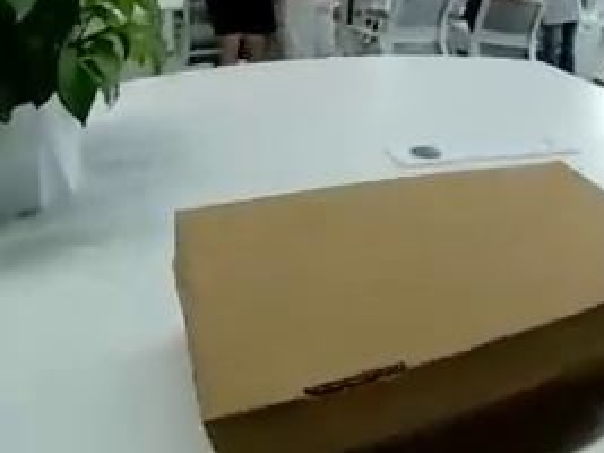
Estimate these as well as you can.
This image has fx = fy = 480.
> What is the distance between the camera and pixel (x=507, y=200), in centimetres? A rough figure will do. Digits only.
29
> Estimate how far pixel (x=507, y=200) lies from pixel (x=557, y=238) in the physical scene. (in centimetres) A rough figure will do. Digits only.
5
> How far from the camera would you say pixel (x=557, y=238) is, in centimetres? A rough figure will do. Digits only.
25
